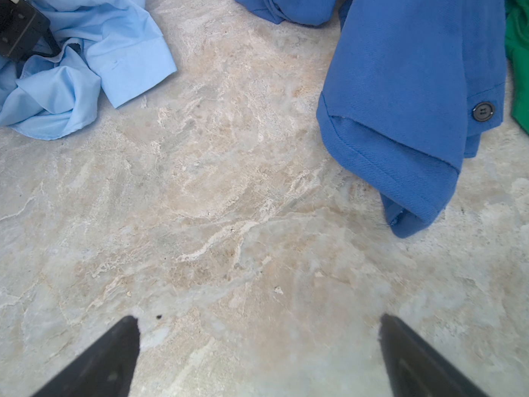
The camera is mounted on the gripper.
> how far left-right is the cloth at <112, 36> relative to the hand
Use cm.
left by 21.5 cm
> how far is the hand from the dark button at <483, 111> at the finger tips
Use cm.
32.5 cm
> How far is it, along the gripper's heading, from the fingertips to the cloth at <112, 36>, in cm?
35.7 cm
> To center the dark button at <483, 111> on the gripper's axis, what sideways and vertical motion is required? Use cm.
right by 24.1 cm, then up by 2.8 cm
